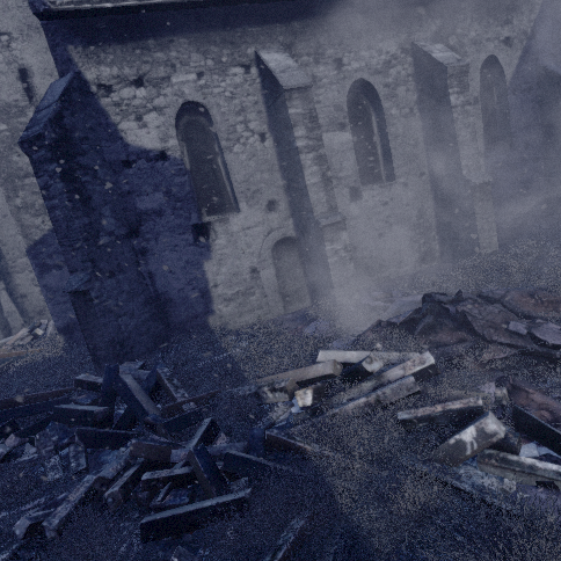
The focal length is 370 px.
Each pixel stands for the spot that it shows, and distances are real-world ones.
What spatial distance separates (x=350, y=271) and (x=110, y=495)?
20.6 ft

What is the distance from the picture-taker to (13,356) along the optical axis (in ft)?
33.0

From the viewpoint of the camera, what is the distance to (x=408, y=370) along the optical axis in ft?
15.0

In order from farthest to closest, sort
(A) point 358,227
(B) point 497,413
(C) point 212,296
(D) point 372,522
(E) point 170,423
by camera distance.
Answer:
(A) point 358,227 > (C) point 212,296 > (E) point 170,423 > (B) point 497,413 > (D) point 372,522

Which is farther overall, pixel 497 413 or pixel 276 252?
pixel 276 252

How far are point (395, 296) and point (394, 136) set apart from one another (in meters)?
4.46

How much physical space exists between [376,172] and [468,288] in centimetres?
445

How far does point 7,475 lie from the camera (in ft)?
15.0

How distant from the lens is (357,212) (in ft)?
32.8

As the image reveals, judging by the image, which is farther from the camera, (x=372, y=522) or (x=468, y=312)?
(x=468, y=312)

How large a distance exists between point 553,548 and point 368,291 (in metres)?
7.67

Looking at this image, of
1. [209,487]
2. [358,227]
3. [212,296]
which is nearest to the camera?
[209,487]

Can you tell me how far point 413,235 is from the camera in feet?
34.8

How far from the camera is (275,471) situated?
11.9 feet

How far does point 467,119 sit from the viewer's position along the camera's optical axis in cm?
938

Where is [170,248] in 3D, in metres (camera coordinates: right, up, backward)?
(-2.53, 0.72, -8.65)

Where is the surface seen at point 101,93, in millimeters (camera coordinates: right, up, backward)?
(-3706, 3871, -7844)

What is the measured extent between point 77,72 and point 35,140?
1817 mm

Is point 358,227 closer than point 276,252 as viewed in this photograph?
No

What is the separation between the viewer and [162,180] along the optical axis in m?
8.41

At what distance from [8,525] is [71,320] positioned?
7368mm

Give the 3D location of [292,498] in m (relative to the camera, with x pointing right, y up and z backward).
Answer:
(0.11, -1.95, -3.26)

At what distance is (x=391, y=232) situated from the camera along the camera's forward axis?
34.1ft
